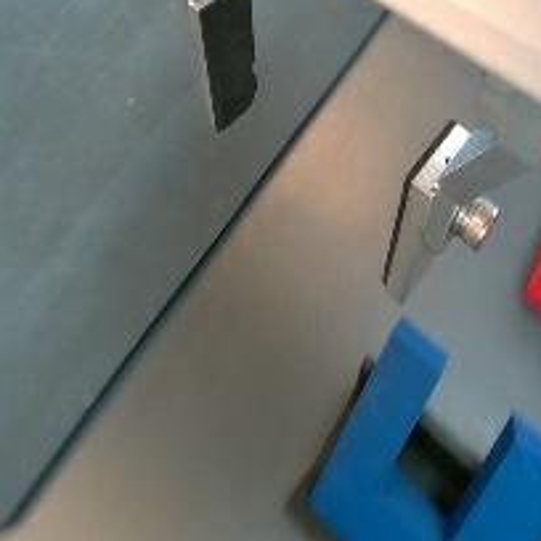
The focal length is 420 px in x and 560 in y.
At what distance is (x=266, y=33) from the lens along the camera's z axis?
36.5 cm

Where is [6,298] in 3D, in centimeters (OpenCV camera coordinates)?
(-17.8, 1.4, 28.4)

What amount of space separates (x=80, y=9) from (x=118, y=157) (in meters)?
0.08

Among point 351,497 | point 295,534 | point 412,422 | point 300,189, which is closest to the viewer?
point 412,422

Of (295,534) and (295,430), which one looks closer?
(295,534)

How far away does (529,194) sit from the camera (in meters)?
0.34

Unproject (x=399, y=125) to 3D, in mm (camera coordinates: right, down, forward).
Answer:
(121, -102, 382)

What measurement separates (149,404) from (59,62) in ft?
0.64

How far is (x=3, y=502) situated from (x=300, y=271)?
0.799 feet

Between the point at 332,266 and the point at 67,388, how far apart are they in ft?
0.69

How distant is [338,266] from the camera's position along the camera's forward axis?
33.9cm

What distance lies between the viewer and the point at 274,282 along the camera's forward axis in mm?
339

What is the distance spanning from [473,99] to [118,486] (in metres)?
0.39

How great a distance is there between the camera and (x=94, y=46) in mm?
304

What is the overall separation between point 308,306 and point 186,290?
0.10m

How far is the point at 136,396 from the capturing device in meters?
0.32

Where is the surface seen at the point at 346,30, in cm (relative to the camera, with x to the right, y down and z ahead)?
(7.5, -17.9, 40.5)

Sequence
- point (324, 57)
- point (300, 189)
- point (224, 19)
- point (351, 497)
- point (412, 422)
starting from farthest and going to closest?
1. point (324, 57)
2. point (300, 189)
3. point (351, 497)
4. point (412, 422)
5. point (224, 19)

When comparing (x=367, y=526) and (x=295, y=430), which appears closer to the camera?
(x=367, y=526)

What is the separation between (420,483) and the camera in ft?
0.89

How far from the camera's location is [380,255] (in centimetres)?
33.8

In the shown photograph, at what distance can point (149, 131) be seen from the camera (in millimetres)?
323

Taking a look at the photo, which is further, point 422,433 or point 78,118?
point 78,118
